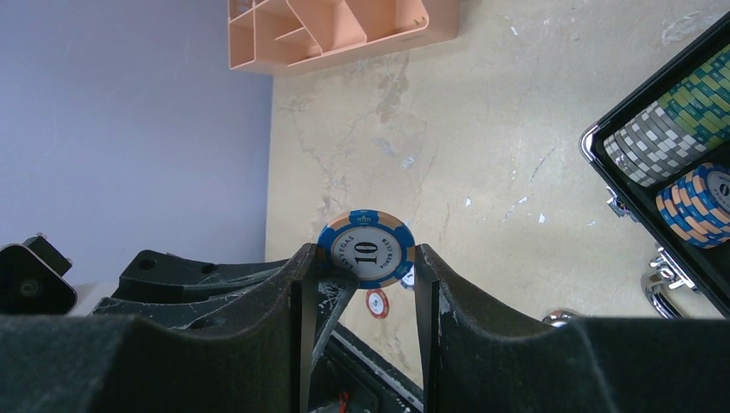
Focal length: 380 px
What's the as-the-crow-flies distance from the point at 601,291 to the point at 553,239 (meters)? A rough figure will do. About 0.05 meters.
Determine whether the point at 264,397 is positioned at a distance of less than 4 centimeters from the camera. No.
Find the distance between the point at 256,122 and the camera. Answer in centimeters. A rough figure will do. About 66 centimeters.
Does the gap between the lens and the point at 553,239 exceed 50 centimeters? No.
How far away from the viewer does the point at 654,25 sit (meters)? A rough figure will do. About 0.24 meters.
